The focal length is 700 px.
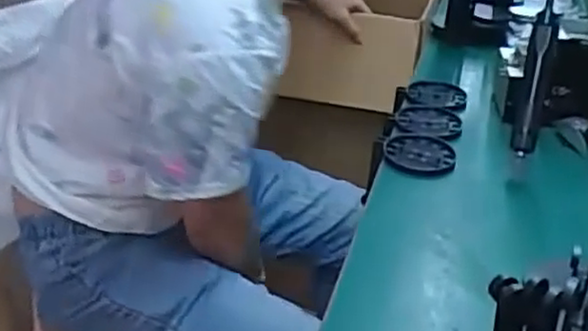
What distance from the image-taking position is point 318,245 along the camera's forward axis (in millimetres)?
1234

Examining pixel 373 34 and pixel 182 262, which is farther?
pixel 373 34

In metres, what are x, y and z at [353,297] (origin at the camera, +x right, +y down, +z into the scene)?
(0.064, 0.137, 0.737)

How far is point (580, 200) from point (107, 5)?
0.625m

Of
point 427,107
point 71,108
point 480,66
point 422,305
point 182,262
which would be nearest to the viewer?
point 422,305

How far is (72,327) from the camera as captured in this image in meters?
1.030

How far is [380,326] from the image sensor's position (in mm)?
684

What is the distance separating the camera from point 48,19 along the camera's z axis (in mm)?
1321

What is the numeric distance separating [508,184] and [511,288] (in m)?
0.464

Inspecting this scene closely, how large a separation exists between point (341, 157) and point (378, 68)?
197mm

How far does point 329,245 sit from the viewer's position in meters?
1.242

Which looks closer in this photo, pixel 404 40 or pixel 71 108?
pixel 71 108

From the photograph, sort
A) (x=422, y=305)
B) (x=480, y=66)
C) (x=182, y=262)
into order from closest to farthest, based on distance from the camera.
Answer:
(x=422, y=305), (x=182, y=262), (x=480, y=66)

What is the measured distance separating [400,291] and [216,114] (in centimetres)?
27.5

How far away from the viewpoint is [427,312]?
0.697 metres

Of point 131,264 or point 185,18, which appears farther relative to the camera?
point 131,264

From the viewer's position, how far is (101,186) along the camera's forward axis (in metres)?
0.929

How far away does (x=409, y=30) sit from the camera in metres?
1.328

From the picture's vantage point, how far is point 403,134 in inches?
39.57

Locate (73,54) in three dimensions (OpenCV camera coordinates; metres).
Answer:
(-0.248, -0.128, 0.846)

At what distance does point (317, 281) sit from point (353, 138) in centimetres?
31.3

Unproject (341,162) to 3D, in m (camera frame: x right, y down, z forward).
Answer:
(0.098, -0.007, 1.417)

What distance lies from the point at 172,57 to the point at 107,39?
0.294 ft
